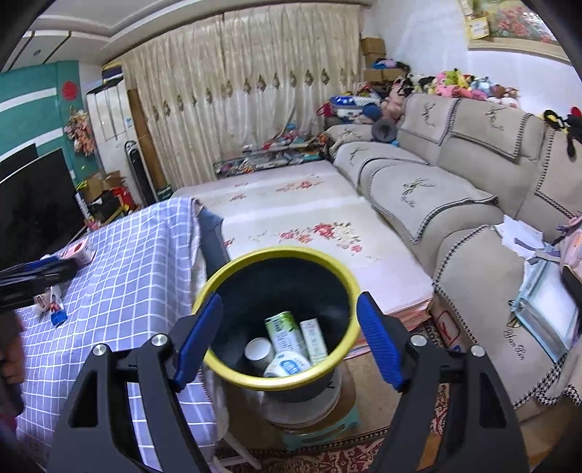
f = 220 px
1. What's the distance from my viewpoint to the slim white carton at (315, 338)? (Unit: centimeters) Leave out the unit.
38.3
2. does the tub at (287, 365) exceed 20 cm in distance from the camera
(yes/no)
Yes
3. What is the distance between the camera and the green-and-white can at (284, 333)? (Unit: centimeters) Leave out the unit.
38.7
